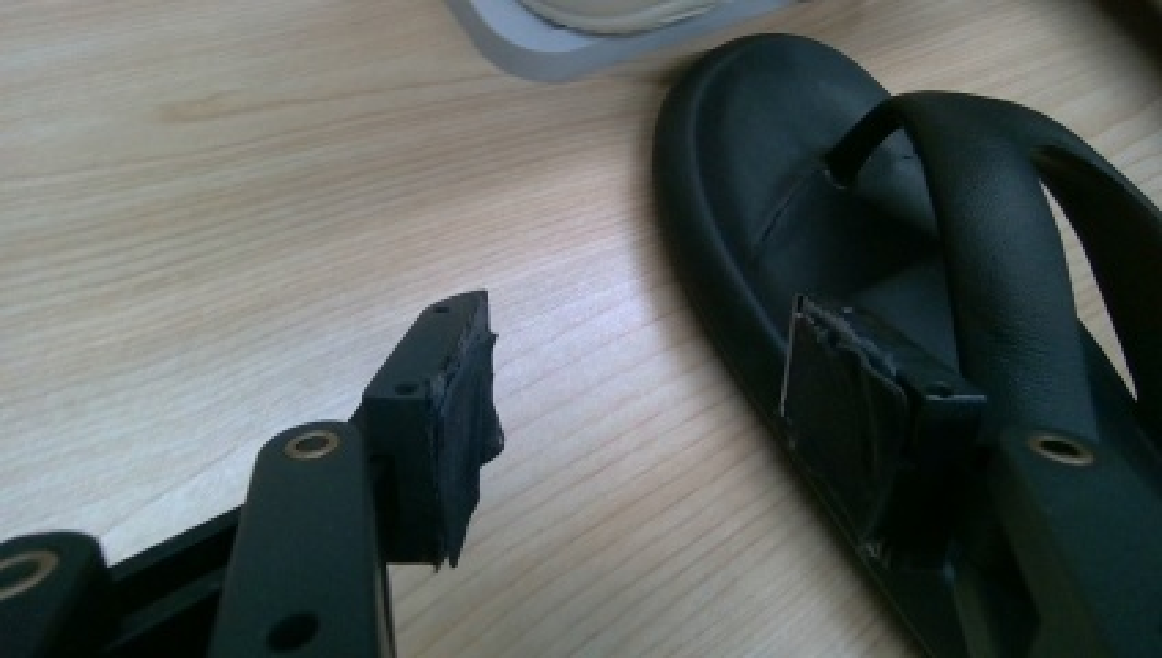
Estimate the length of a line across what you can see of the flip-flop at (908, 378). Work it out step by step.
Actual size ~ 14.0 cm
Edge pixels: (908, 94), (908, 623)
Apparent size = 623 - 94 = 529 px
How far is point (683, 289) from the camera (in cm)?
17.9
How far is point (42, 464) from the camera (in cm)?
12.1
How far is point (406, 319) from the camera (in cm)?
15.3
